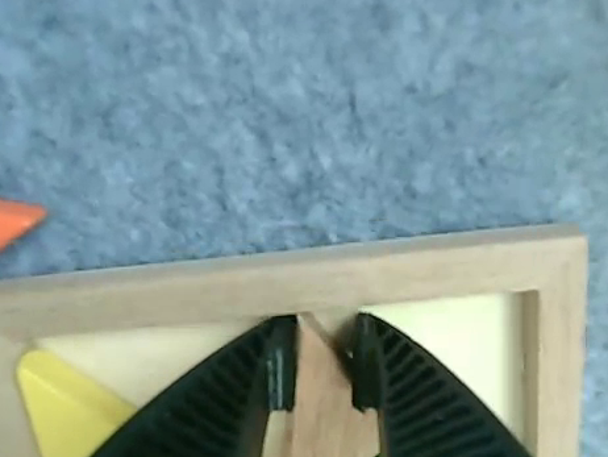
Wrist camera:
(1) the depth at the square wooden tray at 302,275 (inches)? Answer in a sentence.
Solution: Relative to the camera, the square wooden tray at 302,275 sits at a depth of 4.5 in.
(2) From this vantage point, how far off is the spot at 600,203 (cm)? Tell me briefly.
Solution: The depth of the spot at 600,203 is 11.7 cm.
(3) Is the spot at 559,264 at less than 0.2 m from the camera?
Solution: yes
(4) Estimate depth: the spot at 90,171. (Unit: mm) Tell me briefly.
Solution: The spot at 90,171 sits 116 mm from the camera.
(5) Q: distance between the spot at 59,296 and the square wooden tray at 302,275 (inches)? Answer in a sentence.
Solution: The distance from the spot at 59,296 to the square wooden tray at 302,275 is 1.8 in.
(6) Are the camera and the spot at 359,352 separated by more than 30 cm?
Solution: no
